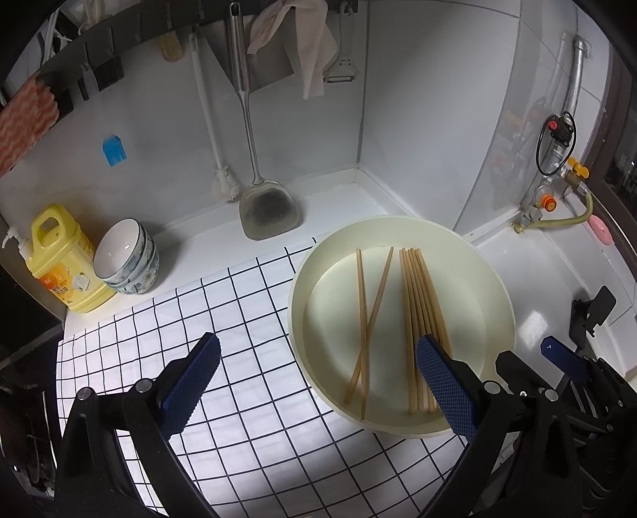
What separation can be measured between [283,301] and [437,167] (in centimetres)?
30.1

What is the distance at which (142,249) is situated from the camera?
30.5 cm

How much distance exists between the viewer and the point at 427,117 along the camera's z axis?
0.28 meters

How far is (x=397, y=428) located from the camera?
0.668ft

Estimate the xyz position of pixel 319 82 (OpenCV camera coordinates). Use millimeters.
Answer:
(2, -252, 267)

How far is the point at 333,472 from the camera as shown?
0.684 feet

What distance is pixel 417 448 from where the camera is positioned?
218mm

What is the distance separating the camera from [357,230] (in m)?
0.34

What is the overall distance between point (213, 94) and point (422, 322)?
434mm

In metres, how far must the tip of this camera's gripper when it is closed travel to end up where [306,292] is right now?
0.18

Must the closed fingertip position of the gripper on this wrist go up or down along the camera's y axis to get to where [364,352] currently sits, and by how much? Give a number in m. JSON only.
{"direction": "down", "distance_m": 0.069}

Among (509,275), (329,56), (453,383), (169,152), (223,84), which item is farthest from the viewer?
(509,275)

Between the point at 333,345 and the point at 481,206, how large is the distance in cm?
31.2

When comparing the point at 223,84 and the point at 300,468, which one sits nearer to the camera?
the point at 300,468

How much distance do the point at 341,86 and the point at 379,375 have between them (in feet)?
1.48

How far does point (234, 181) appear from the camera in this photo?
1.268 feet

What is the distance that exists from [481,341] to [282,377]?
0.28 m

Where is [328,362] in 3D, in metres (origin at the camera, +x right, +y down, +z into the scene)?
(0.012, 0.113, 0.273)

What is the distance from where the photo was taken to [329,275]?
344 millimetres

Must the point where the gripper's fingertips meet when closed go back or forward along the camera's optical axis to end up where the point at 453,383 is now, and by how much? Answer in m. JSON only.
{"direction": "back", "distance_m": 0.058}

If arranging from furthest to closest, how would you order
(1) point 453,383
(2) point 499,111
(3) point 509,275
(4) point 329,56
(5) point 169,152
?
(3) point 509,275 > (5) point 169,152 > (4) point 329,56 > (2) point 499,111 > (1) point 453,383

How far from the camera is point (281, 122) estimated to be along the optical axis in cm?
35.7

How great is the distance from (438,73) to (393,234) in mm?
252

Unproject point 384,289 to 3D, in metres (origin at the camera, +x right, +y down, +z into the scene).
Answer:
(0.092, 0.031, 0.330)

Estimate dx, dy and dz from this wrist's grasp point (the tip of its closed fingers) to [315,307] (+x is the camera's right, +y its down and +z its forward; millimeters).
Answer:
(-4, 19, 184)

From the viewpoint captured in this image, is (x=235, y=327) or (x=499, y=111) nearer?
(x=499, y=111)

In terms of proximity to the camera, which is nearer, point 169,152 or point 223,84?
point 223,84
